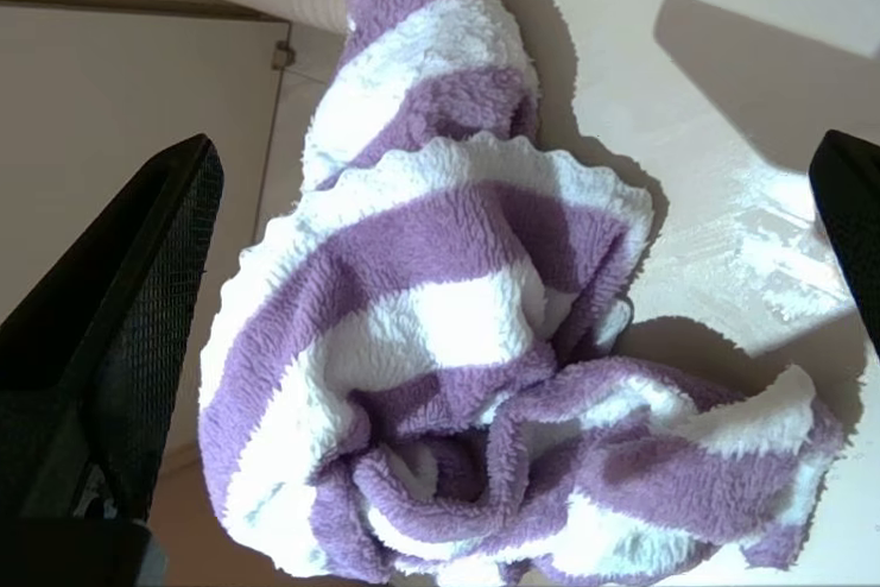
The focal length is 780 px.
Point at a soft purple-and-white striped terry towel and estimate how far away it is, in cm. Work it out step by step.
Location: (437, 437)
Opposite edges: (242, 542), (650, 206)
Span in pixels = √((650 − 242)² + (542 − 206)²) = 529 px
True span ≈ 15.6 cm
Depth = focal length × true span ÷ span in pixels = 780 × 15.6 ÷ 529 = 23.0 cm
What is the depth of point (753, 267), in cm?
21.5
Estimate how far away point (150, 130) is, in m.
1.32
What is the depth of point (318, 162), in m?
0.24
